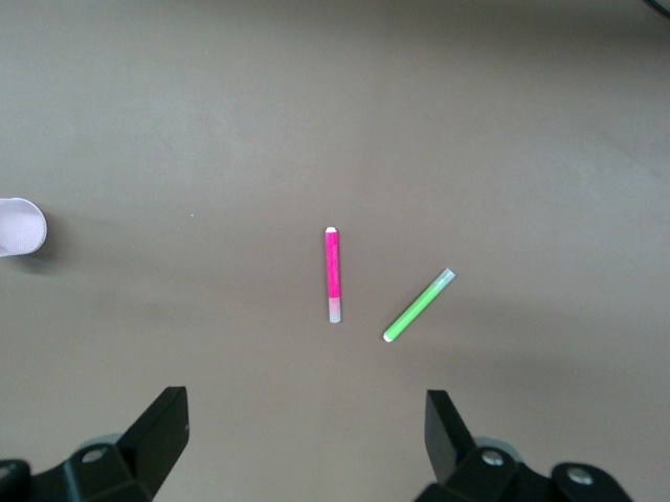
Query: The surface at (307, 80) is how far from the camera?
Result: roughly 54.0 centimetres
Query: How far away does the surface at (180, 101) sit from the point where this was shot?
Result: roughly 55.3 centimetres
Query: camera to the surface at (620, 149) distance pls
Result: roughly 52.7 centimetres
Query: What's the depth to the surface at (209, 93)?
Result: roughly 54.9 centimetres
Query: How far is the surface at (300, 43) from me, looking through this camera?
Result: roughly 53.5 centimetres
Query: If I'm looking through this camera, how far away is the surface at (475, 241)?
Result: roughly 55.2 centimetres
Query: The surface at (180, 101) to the surface at (620, 149), how far?
Result: roughly 59.2 centimetres
Query: In three-dimensional space, how far apart are the surface at (209, 93) and the surface at (307, 80)?
Result: roughly 13.5 centimetres
